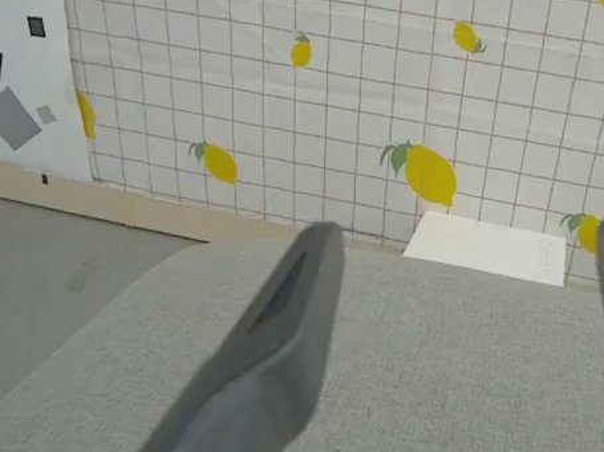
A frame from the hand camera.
Distance from point column 32, row 76 to the lemon-printed grid panel at pixel column 525, row 62?
Around 79.4 centimeters.
Estimate depth: the lemon-printed grid panel at pixel column 525, row 62.
Around 83.0 centimeters.
What depth would a depth sensor at the camera report for point column 32, row 76?
Around 115.0 centimeters.
